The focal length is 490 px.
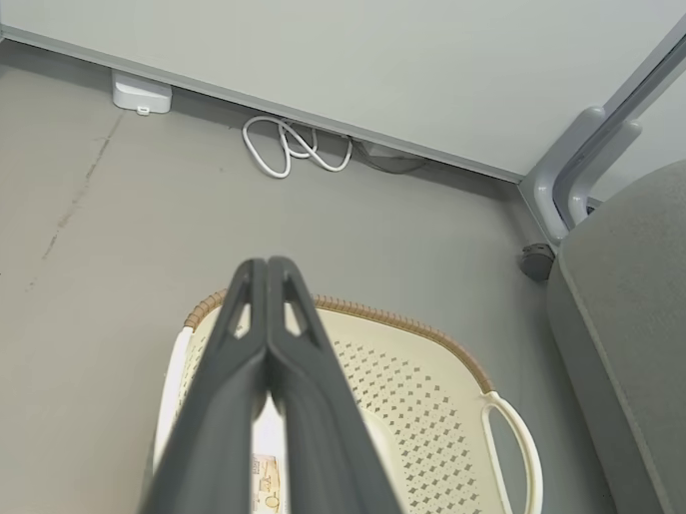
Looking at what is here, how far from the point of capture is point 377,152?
905 mm

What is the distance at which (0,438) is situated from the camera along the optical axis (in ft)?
1.321

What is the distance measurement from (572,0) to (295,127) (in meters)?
0.459

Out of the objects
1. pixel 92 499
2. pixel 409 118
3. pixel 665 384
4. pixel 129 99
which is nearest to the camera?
pixel 92 499

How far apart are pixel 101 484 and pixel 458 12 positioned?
72.1 cm

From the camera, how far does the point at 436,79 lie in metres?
0.769

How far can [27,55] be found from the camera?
0.732m

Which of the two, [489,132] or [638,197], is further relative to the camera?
[489,132]

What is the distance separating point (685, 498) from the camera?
48.1cm

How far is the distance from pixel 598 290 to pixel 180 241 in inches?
20.94

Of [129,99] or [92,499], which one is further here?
[129,99]

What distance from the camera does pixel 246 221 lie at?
2.265 feet

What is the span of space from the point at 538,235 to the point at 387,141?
0.351 m

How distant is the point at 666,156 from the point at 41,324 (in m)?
1.014

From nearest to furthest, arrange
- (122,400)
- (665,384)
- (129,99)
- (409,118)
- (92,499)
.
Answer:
(92,499) < (122,400) < (665,384) < (129,99) < (409,118)

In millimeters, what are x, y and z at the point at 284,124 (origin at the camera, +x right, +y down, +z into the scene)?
(-106, -241, 864)

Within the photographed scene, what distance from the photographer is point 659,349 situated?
54.6 cm

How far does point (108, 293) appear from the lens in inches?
20.95

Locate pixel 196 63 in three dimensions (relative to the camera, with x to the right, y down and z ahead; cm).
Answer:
(-22.4, -29.9, 71.4)

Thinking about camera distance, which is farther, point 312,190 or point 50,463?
point 312,190

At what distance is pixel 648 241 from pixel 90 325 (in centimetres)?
63.8

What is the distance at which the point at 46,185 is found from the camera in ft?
1.936

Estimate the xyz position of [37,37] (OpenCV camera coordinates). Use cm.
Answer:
(-45.6, -33.1, 65.9)
